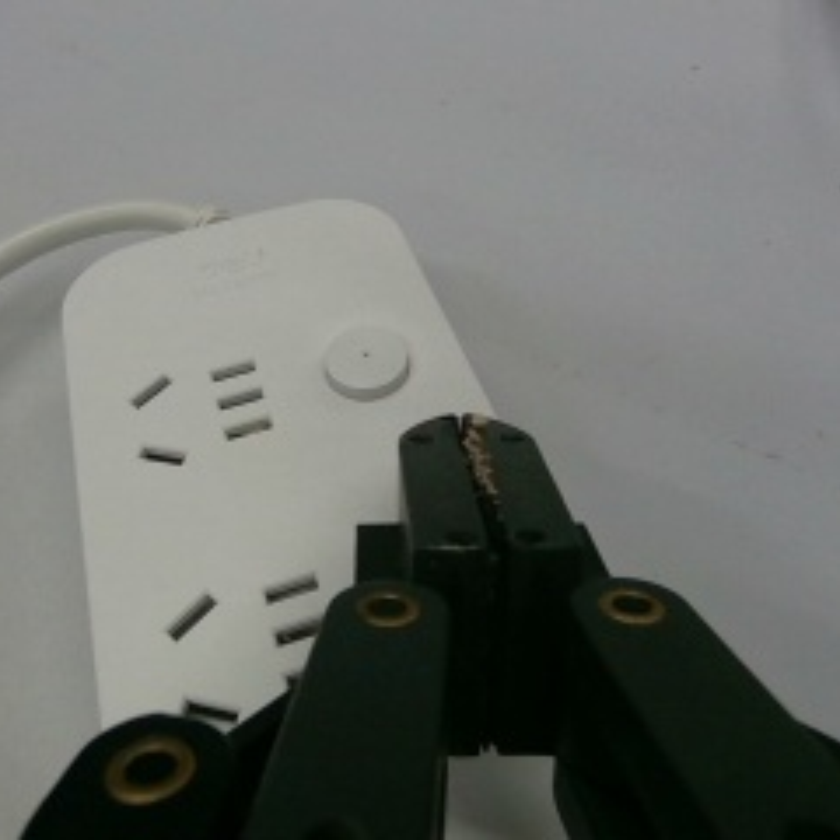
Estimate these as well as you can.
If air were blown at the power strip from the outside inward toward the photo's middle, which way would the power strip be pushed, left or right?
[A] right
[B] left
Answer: [A] right
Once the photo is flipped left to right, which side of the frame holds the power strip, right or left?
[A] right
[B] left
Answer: [A] right
